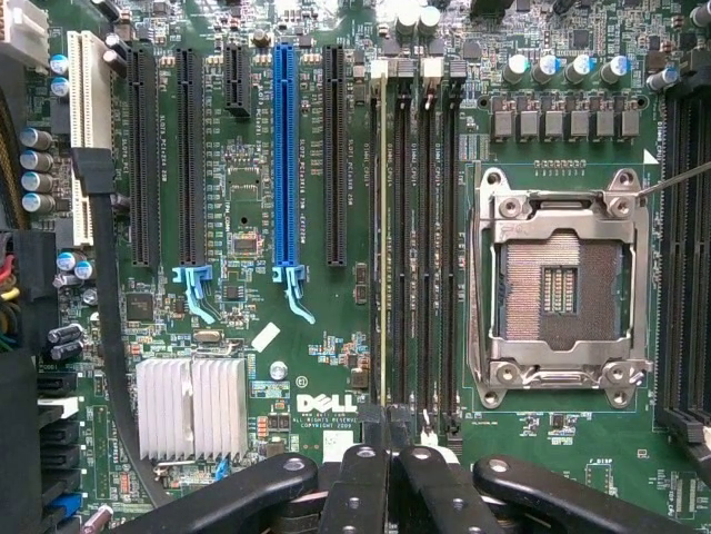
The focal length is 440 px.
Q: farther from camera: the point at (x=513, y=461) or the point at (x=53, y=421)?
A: I'd go with the point at (x=53, y=421).
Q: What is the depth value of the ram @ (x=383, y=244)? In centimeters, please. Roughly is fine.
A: Roughly 18 cm from the viewpoint.
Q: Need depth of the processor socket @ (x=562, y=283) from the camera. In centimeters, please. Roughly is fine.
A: Around 19 cm.
